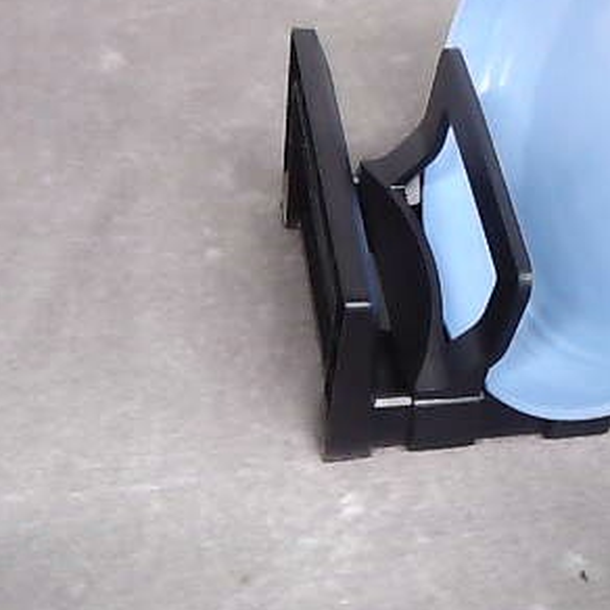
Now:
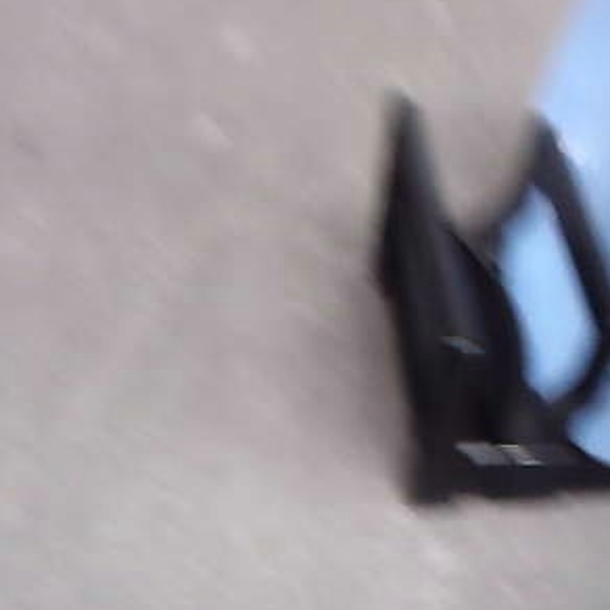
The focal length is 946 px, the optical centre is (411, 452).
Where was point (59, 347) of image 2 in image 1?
out of view
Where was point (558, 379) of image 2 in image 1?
[472, 322]
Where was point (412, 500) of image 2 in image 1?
[326, 450]
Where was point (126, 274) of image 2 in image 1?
[25, 224]
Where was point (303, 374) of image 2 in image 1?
[212, 324]
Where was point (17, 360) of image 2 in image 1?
out of view
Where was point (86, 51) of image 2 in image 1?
out of view
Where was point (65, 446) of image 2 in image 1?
out of view
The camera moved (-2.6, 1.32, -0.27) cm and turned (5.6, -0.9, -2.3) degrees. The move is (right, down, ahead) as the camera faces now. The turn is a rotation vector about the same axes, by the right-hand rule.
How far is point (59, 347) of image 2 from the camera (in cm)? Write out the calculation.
Same point in image 1: out of view, so can't triangulate
Depth ~ 34.9 cm
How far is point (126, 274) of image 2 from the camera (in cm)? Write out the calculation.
Same point in image 1: (25, 224)
Lens distortion: small
Corrected for the turn = (25, 224) rotated by (-5.6, 0.9, 2.3) degrees = (57, 306)
Disparity in x = 57 - 126 = -69 px
Pixels from centre = 57 - 411 = -354 px
Depth = (focal length * move right - pixels from centre * move ahead) / disparity = (946 * (-2.6) - (-354) * (-0.27)) / (-69) = (-2459.6 - 95.58) / (-69) = -2555.18 / (-69) = 37.0 cm
